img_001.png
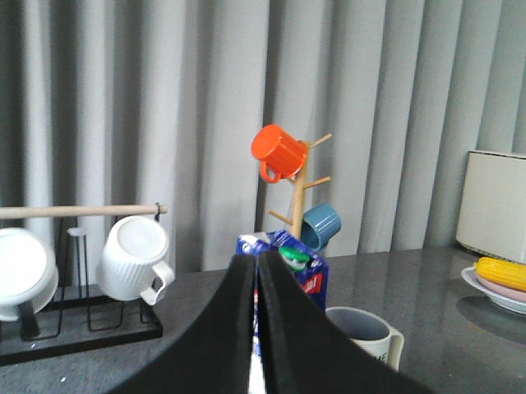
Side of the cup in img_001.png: left.
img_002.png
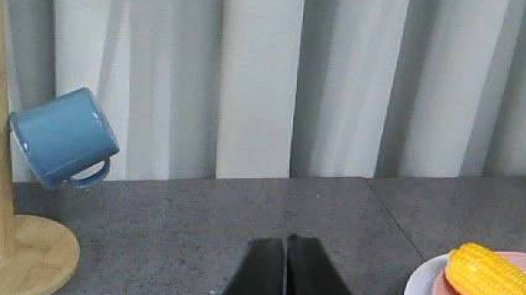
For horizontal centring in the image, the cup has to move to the right.
